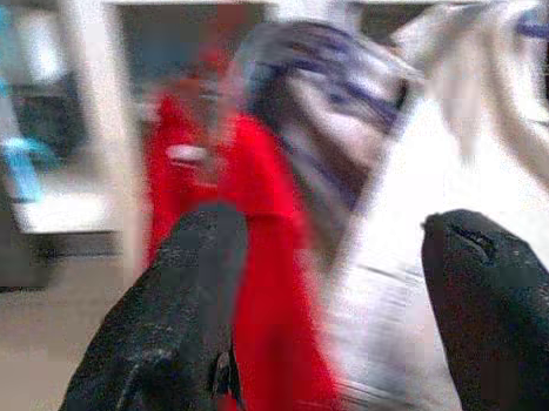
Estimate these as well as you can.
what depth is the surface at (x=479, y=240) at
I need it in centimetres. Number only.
8.1
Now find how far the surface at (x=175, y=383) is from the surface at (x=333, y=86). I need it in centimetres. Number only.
26.2
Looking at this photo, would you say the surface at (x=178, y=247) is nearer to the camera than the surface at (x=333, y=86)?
Yes
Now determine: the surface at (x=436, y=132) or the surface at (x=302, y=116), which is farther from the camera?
surface at (x=302, y=116)
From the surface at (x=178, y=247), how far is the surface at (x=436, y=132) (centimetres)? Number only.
18.5
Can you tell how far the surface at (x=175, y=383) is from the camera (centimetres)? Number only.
6.3
